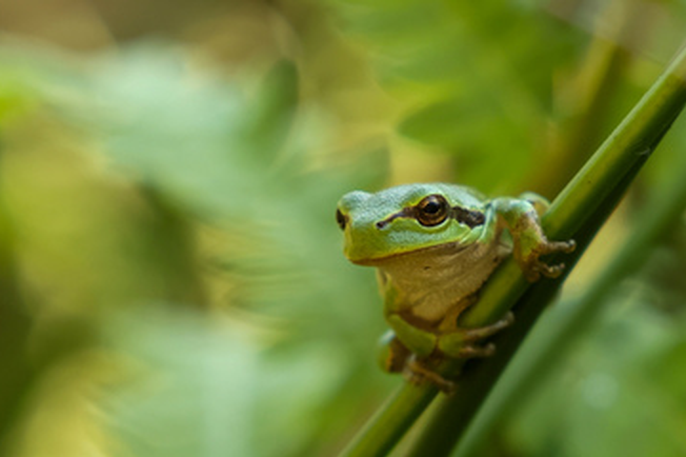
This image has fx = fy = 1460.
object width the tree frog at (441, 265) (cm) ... 1.8
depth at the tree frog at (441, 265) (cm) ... 13.1
